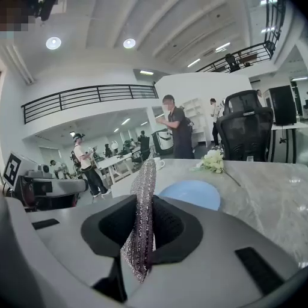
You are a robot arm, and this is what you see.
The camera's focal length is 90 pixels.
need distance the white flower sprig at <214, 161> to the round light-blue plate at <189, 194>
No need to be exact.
0.3 meters.
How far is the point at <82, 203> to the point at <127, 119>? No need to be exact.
4.0 meters.
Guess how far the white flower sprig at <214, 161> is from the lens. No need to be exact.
0.5 meters.
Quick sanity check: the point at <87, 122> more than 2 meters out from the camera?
Yes.
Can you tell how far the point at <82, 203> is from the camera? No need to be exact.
1.7 meters.
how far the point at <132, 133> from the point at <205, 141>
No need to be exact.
3.4 meters.
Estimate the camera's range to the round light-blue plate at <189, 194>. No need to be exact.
0.4 meters.
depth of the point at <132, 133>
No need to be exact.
4.6 meters.
